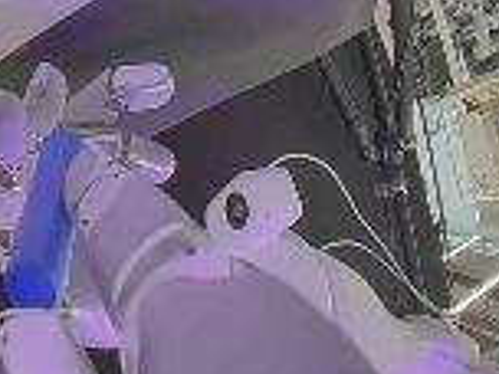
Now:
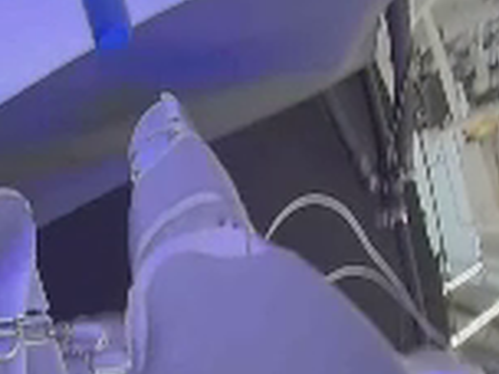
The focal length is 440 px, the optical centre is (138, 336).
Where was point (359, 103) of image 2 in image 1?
[357, 69]
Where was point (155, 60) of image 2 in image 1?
[135, 28]
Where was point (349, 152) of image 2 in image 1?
[347, 121]
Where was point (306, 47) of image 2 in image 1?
[301, 12]
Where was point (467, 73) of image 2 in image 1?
[468, 39]
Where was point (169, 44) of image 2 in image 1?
[149, 8]
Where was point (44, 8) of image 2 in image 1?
out of view
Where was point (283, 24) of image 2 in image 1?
out of view
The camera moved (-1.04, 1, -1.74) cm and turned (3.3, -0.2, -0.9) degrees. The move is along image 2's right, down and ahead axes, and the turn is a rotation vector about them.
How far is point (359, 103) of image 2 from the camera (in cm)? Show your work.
Same point in image 1: (357, 69)
Lens distortion: too large to triangulate
Depth by eye ≈ 64.1 cm
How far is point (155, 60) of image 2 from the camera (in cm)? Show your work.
Same point in image 1: (135, 28)
Lens distortion: too large to triangulate
Depth by eye ≈ 30.3 cm
